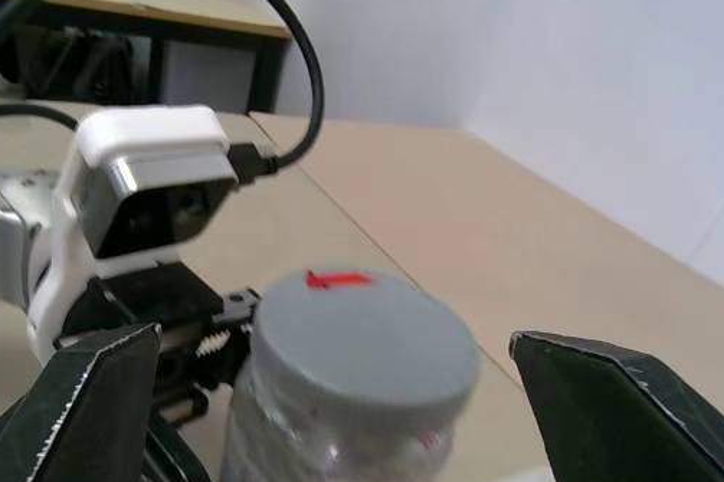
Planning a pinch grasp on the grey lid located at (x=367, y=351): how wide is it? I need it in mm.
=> 48 mm
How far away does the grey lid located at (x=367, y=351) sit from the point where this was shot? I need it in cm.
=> 11.9 cm
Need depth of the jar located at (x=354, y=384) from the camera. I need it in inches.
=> 4.4 in
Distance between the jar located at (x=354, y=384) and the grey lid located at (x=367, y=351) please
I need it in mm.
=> 10 mm
